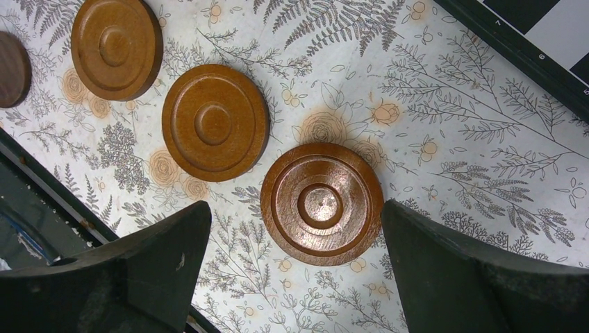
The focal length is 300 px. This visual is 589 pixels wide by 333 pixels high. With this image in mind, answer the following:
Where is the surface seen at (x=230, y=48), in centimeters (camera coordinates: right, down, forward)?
(-6.2, -11.3, 27.8)

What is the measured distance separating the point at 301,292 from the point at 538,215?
20.7cm

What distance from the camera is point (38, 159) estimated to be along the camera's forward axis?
36.8 cm

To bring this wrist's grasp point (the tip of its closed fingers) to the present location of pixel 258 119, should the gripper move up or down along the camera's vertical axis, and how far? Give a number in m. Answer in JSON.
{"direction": "up", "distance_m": 0.063}

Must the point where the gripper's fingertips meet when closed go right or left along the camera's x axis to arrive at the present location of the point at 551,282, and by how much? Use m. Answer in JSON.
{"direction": "right", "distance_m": 0.043}

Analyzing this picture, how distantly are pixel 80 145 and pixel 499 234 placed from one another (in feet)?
1.42

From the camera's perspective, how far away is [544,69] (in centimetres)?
19.5

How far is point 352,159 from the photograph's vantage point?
0.25 metres

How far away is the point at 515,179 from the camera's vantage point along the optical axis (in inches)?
8.88

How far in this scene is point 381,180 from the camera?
9.99 inches

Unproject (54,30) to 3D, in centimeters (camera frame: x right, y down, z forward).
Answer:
(-27.5, -15.8, 33.6)

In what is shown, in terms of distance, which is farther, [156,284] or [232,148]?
[232,148]

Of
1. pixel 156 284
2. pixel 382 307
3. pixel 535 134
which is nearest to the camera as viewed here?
pixel 156 284

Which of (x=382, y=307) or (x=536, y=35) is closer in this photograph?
(x=536, y=35)

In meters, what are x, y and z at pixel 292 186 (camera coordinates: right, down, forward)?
(-0.005, 0.015, 0.268)

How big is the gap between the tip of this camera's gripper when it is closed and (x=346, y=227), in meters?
0.12

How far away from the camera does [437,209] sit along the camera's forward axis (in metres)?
0.24

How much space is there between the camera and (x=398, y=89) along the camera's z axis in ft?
0.79

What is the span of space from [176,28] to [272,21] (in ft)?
0.33

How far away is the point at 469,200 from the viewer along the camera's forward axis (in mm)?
236

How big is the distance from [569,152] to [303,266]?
0.748 feet

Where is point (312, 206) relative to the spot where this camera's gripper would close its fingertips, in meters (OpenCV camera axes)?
(0.015, 0.014, 0.118)

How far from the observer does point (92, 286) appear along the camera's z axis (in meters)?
0.06

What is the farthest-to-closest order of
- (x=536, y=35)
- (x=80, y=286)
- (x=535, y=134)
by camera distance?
(x=535, y=134) → (x=536, y=35) → (x=80, y=286)

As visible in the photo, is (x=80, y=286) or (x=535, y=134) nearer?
(x=80, y=286)

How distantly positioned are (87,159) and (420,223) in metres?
0.38

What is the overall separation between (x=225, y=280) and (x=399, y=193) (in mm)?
195
